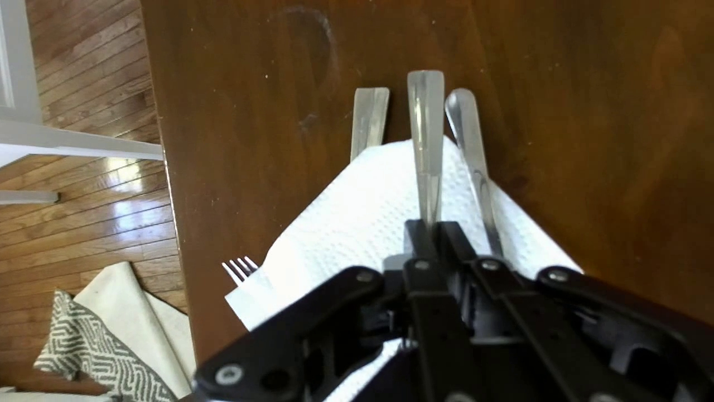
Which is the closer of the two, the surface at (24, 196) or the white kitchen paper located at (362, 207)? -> the white kitchen paper located at (362, 207)
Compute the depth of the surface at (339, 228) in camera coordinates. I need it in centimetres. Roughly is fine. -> 20 centimeters
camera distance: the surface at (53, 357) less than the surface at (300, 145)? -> no
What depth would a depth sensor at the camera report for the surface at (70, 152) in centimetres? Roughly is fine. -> 102 centimeters
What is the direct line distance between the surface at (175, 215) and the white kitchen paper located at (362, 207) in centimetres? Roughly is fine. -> 14 centimeters
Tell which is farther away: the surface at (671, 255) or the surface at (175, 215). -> the surface at (175, 215)
